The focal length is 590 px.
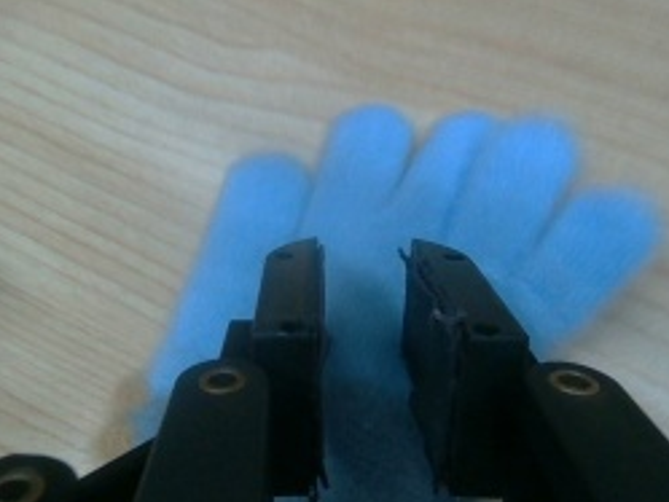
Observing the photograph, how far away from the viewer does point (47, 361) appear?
0.12m

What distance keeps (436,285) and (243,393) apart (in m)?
0.03

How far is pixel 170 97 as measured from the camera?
6.08 inches

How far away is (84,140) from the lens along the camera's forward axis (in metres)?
0.15

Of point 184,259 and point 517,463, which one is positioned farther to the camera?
point 184,259

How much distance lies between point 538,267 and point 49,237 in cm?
11.0

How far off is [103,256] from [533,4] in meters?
0.13

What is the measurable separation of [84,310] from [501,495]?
0.10 m

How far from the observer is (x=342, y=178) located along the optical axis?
0.12m

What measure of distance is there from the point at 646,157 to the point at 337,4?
0.09 metres

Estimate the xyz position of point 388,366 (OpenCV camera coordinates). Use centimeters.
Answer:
(0.9, 1.9, 9.5)

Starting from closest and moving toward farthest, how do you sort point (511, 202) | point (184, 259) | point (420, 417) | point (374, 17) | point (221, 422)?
point (221, 422) < point (420, 417) < point (511, 202) < point (184, 259) < point (374, 17)

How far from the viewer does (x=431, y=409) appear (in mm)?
81

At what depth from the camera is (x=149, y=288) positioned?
0.430ft

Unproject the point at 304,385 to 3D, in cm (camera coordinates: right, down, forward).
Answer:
(-0.4, 1.7, 7.3)

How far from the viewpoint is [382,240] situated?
0.11 m

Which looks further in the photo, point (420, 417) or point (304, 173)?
point (304, 173)

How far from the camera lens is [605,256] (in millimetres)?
102

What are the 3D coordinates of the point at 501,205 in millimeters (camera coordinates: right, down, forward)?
(30, -8, 107)

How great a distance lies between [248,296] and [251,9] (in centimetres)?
9.8

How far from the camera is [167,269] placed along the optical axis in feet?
0.44

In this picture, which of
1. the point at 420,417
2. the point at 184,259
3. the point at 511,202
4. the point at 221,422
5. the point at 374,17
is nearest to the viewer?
the point at 221,422

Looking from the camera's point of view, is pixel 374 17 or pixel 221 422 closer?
pixel 221 422
